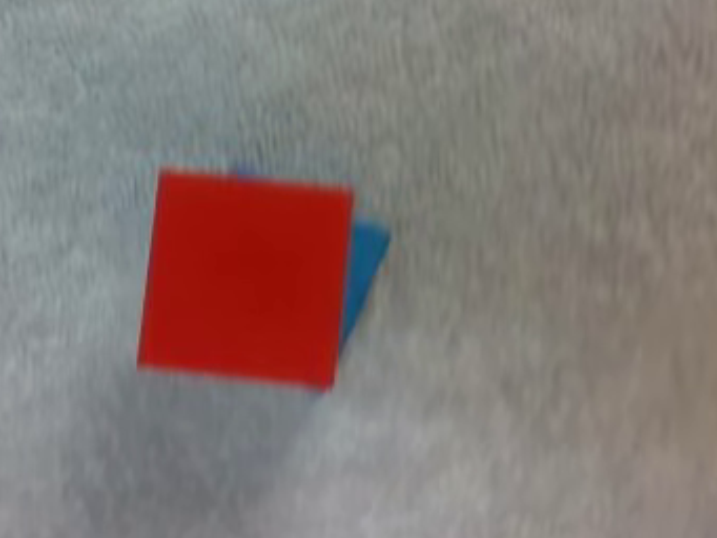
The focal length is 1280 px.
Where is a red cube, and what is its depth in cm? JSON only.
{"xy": [249, 278], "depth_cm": 25.4}
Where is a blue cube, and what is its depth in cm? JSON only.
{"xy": [364, 263], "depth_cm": 31.5}
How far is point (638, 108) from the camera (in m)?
0.332
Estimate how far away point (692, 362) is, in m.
0.324
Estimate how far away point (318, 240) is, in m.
0.254
